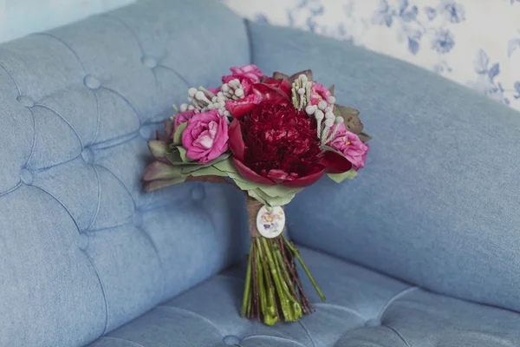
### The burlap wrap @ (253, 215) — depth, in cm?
141.3

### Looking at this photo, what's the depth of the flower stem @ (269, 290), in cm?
141.6

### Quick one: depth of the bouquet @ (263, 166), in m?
1.301

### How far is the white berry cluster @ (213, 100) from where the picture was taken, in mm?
1362

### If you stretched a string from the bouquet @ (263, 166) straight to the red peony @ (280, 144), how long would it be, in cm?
3.9

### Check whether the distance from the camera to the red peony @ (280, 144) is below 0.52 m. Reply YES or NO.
NO

